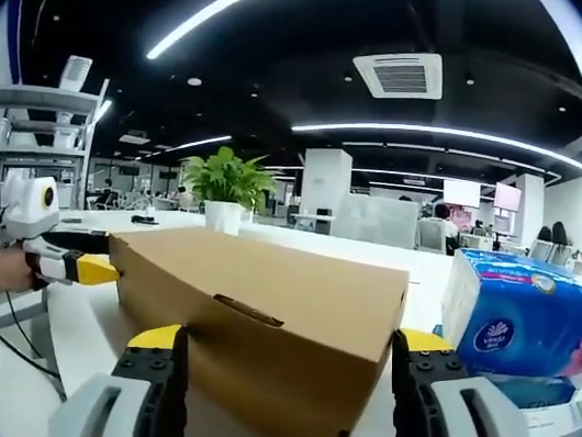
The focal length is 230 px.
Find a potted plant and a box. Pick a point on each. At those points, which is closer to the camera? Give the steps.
Potted plant: at (231, 183), depth: about 80.7 cm
Box: at (291, 327), depth: about 8.2 cm
Depths: 8.2 < 80.7
Closer to the camera: box
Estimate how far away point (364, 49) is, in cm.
184.0
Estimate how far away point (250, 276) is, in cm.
14.0
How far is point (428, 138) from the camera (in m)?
3.79
